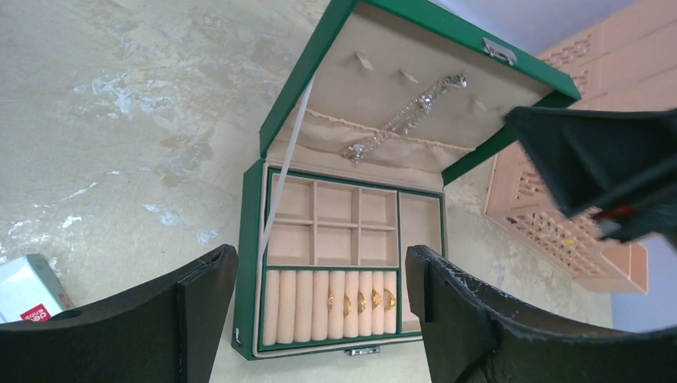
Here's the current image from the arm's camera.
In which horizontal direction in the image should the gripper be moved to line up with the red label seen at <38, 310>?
left

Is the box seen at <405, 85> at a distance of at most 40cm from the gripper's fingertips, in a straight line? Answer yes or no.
yes

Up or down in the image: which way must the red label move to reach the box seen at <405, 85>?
up

